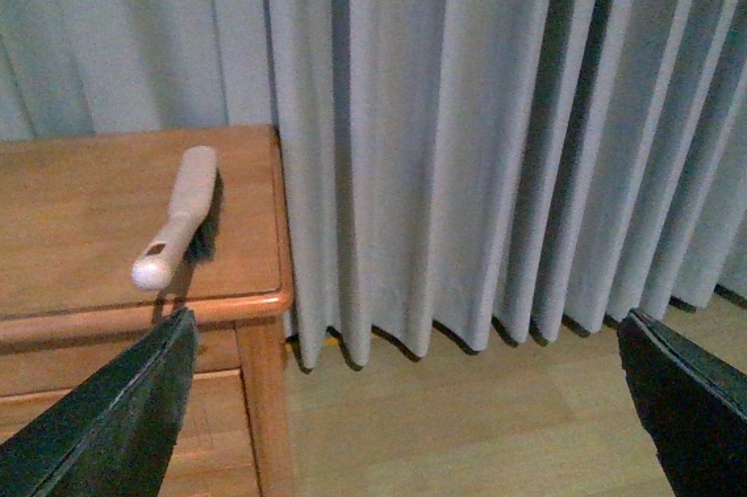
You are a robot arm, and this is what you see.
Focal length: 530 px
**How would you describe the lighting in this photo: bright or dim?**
Fairly dim

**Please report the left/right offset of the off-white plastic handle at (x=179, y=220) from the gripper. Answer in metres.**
Left: 0.162 meters

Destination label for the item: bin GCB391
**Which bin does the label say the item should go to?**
Bin GCB391

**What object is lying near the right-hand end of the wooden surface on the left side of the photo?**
It is a brush with a pale handle and dark bristles.

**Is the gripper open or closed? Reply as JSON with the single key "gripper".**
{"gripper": "open"}

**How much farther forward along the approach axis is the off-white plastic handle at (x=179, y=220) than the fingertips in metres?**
0.299 meters

